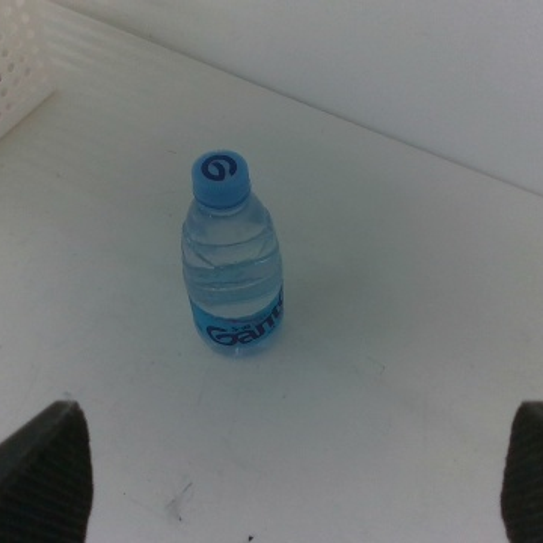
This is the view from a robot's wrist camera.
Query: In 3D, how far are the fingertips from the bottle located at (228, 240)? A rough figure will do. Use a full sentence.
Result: The distance from the fingertips to the bottle located at (228, 240) is 29 centimeters.
